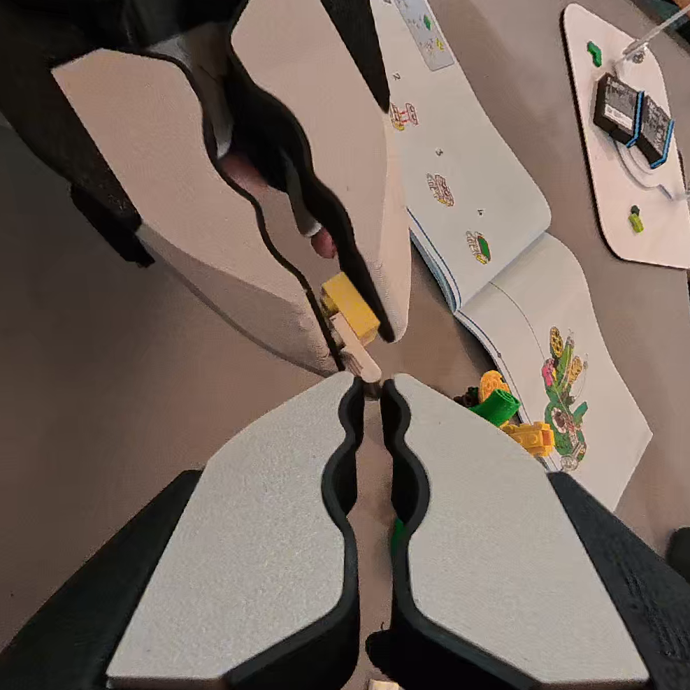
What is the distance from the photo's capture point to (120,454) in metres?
0.224

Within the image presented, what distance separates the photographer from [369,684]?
25.0 cm

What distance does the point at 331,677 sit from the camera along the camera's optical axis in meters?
0.068

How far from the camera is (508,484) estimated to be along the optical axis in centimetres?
8.9

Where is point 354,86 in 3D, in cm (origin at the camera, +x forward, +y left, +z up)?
(14.8, -0.3, 6.1)

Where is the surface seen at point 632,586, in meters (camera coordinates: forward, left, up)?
(0.069, -0.039, -0.033)

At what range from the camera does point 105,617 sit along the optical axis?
0.069m

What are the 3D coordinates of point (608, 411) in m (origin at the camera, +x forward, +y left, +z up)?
(0.415, -0.203, -0.055)

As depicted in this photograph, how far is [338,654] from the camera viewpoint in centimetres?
6.8

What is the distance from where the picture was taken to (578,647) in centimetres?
6.1

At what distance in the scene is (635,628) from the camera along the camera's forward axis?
6.3 cm

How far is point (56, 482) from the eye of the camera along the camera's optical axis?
0.209m
